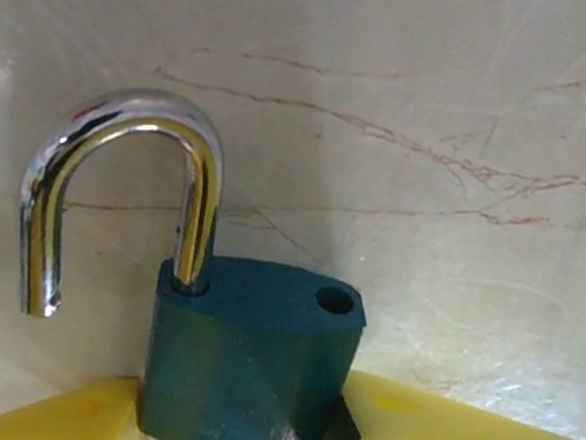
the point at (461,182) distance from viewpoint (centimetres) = 7.6
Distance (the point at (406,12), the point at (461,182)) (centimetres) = 2.2
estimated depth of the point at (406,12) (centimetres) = 6.3
